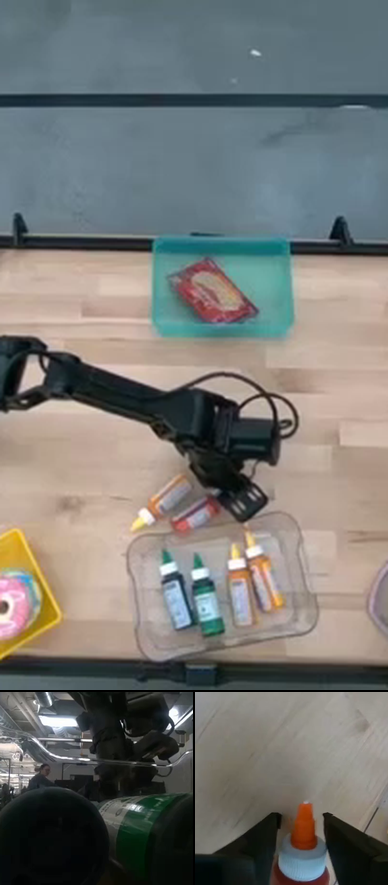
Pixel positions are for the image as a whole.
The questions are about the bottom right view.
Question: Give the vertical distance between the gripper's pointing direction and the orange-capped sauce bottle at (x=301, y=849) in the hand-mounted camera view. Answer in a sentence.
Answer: In the end effector frame, the vertical misalignment between the approach axis and the orange-capped sauce bottle at (x=301, y=849) is 0.004 metres down.

